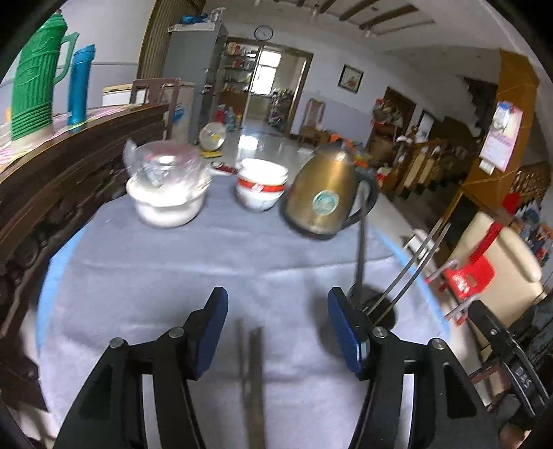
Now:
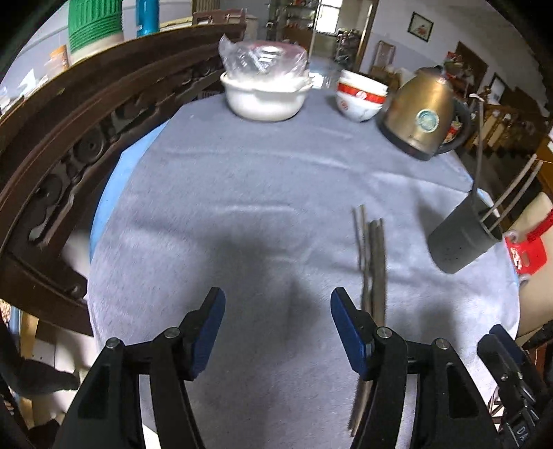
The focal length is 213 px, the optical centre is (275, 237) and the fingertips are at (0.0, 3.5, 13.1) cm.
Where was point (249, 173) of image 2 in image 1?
[147, 290]
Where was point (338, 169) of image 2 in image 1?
[227, 277]
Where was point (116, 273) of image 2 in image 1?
[59, 373]
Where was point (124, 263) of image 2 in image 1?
[63, 366]
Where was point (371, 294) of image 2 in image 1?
[249, 396]
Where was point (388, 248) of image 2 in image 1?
[267, 353]
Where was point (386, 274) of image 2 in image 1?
[264, 377]
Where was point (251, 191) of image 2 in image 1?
[148, 309]
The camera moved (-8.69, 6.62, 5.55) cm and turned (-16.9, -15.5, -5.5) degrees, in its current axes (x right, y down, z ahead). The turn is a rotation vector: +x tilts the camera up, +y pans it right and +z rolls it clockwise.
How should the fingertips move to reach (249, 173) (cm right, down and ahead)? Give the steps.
Same point in image 1: (147, 290)
Lens distortion: too large to triangulate
Estimated depth ≈ 28.7 cm
Right of the camera ≈ -3.7 cm
Down from the camera ≈ -9.0 cm
Offset = (right, down, depth) − fingertips = (-3.7, -9.0, 28.7) − (0.0, 3.5, 13.1) = (-3.7, -12.5, 15.6) cm
Between the fingers? no
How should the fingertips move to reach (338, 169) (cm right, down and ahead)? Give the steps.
Same point in image 1: (227, 277)
Lens distortion: too large to triangulate
Estimated depth ≈ 31.6 cm
Right of the camera ≈ 10.0 cm
Down from the camera ≈ -10.7 cm
Offset = (right, down, depth) − fingertips = (10.0, -10.7, 31.6) − (0.0, 3.5, 13.1) = (10.0, -14.2, 18.5) cm
Between the fingers? no
